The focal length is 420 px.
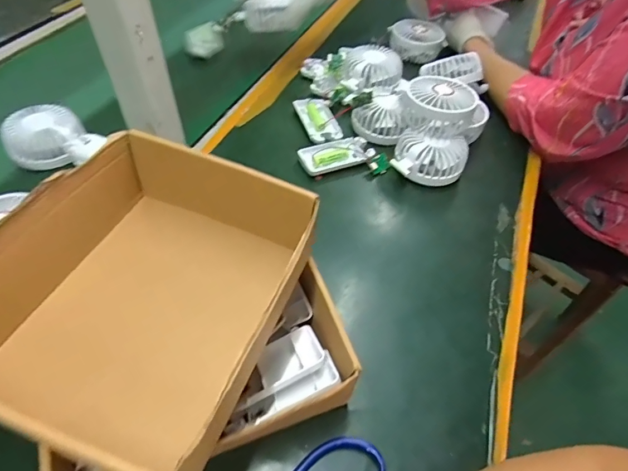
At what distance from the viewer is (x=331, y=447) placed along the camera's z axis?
33.1cm

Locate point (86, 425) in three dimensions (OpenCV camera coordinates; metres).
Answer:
(-0.141, 0.117, 0.260)

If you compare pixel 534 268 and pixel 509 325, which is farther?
pixel 534 268

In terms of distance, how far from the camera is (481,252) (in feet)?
1.55

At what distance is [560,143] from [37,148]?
650mm

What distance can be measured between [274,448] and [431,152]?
36.8cm

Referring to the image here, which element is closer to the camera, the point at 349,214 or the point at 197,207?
the point at 197,207

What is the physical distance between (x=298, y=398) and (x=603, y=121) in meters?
0.46

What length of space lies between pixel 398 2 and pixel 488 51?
0.682ft

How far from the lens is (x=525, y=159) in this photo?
57.5 centimetres

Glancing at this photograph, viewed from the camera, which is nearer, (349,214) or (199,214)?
(199,214)

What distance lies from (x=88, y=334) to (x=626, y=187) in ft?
2.19

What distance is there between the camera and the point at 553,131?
537 millimetres

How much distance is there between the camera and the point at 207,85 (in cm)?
67.8

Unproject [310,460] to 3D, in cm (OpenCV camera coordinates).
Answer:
(-0.3, 17.5, 32.6)

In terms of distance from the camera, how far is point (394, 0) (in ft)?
2.56

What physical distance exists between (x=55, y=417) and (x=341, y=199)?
360mm

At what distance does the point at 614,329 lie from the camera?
1.33 m

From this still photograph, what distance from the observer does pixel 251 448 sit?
33.4cm

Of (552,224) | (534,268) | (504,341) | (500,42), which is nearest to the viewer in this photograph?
(504,341)

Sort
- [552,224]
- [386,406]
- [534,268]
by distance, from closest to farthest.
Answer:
[386,406] < [552,224] < [534,268]

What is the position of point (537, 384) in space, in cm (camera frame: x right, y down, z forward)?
(69.0, 45.9, 129.7)

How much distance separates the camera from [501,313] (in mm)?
425
